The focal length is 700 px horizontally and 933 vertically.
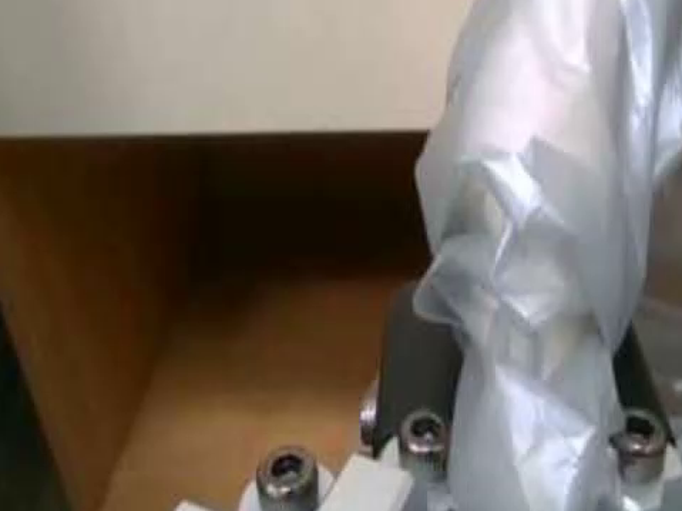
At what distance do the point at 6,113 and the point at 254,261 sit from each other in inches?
11.45

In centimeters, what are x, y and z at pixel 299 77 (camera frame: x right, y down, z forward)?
(-1.6, -5.4, 28.4)

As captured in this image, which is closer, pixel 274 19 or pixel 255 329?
pixel 274 19

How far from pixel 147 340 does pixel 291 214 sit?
16.5 cm

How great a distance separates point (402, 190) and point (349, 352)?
6.39 inches

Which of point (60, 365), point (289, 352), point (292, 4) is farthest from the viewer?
point (289, 352)

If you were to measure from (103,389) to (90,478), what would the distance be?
0.040 m

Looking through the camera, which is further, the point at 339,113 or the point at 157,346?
the point at 157,346

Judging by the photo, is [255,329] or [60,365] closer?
[60,365]

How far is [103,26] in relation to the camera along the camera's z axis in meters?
0.281

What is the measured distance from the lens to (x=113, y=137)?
0.307 metres

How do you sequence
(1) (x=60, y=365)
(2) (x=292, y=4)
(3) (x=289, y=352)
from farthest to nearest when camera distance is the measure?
(3) (x=289, y=352)
(1) (x=60, y=365)
(2) (x=292, y=4)

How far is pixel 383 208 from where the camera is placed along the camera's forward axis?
61.1cm

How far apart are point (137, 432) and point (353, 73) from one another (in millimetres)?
282

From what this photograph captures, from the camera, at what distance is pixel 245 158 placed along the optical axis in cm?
63.0

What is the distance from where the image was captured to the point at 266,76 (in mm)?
285

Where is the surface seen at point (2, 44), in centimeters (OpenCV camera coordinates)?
(-13.1, -6.2, 28.9)

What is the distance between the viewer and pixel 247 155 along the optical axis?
0.629 meters

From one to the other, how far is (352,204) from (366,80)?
339mm

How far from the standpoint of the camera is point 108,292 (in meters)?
0.443

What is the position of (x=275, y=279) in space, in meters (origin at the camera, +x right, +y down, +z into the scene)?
(-0.050, 0.014, 0.565)

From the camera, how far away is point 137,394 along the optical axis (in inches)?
19.24

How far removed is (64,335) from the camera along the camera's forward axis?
0.395 metres
